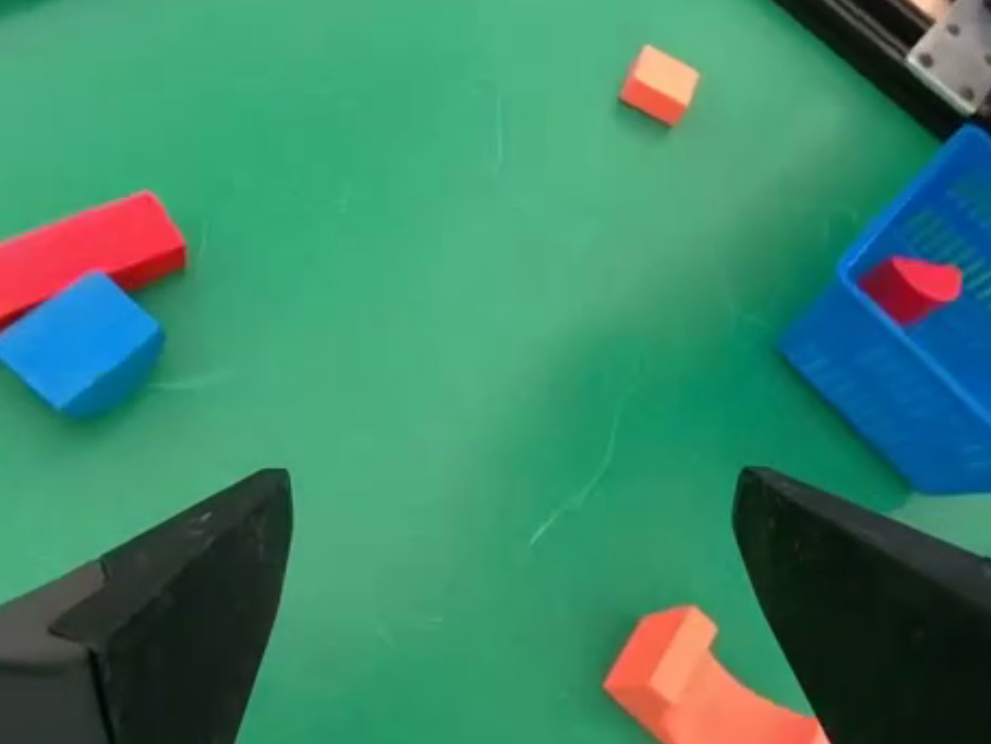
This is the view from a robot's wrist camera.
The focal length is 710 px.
Prompt: Would a ruler show the blue block located at [83, 345] as wider than 7.6 centimeters? (Y/N)
Response: N

Prompt: depth of the red arched block located at [714, 723]
Report lengths in cm. Roughly is fine. Number only.
Response: 21

Prompt: Not the pixel distance, the real one: how far is the red arched block located at [714, 723] from the blue block located at [83, 345] in cm? Roughly is fine. Number only.
Response: 22

